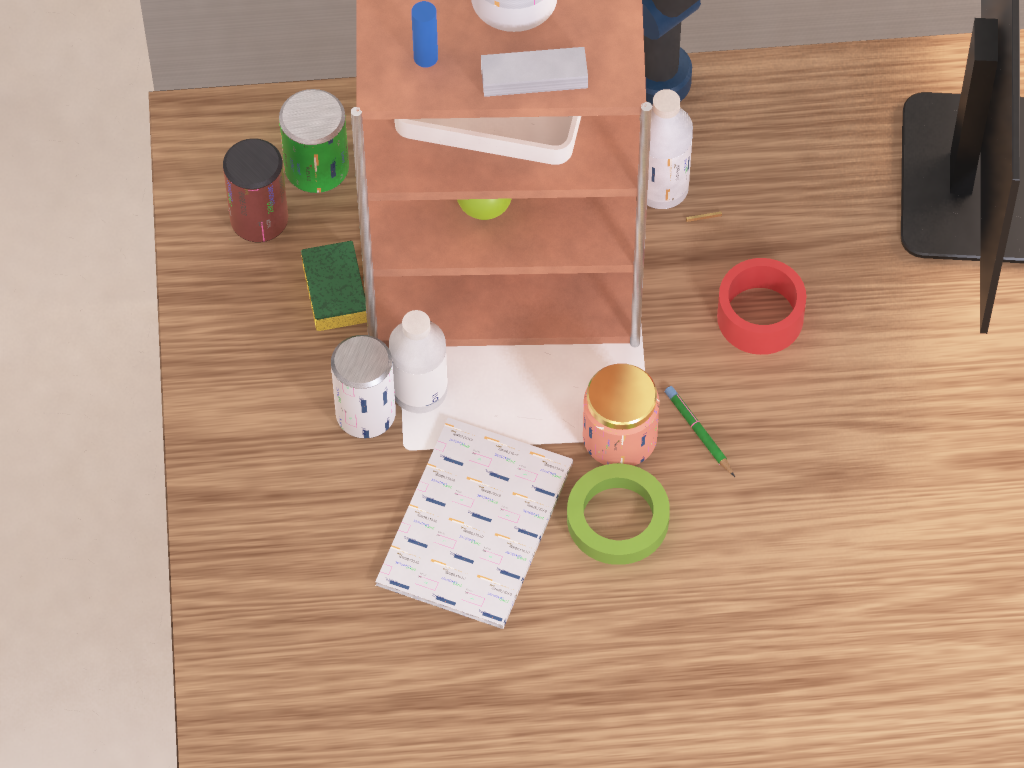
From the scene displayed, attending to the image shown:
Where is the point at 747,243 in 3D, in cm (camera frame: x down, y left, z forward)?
(-15.9, -26.6, 423.3)

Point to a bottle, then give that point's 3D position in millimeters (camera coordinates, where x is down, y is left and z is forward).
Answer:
(418, 363), at (-22, 101, 4036)

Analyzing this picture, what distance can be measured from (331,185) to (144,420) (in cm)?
85.7

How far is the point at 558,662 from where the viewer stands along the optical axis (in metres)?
3.982

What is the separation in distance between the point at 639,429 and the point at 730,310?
0.201 metres

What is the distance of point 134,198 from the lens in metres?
5.186

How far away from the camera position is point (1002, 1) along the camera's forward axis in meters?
4.015

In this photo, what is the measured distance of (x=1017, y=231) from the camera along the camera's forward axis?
4.227 m

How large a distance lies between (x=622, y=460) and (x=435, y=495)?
0.677 ft

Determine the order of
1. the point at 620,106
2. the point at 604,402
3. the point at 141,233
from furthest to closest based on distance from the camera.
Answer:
the point at 141,233
the point at 604,402
the point at 620,106

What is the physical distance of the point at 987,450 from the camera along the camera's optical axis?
13.462 feet

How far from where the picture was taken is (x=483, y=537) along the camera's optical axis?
13.265 ft

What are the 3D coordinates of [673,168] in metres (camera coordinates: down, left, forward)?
(-0.240, -0.180, 4.183)

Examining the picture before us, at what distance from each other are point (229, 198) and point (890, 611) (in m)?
0.865

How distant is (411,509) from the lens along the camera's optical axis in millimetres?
4060

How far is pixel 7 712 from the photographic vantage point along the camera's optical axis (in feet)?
15.784

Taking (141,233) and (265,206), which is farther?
(141,233)
